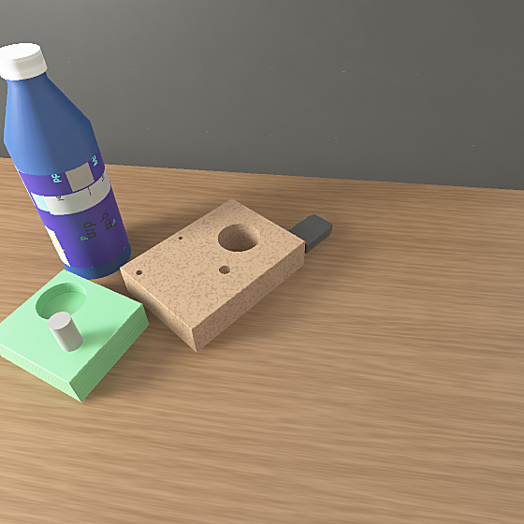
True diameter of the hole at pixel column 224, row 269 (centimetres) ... 1
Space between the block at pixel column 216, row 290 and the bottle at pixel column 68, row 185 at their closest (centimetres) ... 3
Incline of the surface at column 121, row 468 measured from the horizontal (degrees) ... 0
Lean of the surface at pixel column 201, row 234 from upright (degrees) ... 90
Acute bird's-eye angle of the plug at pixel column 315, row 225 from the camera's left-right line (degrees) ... 46
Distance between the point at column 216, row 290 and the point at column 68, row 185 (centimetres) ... 14
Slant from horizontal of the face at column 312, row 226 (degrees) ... 0
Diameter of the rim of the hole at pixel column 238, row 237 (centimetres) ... 4
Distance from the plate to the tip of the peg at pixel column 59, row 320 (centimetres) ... 3
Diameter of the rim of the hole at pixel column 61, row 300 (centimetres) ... 4
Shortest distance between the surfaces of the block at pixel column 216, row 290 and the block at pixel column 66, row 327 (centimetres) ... 1
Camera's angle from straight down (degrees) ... 45
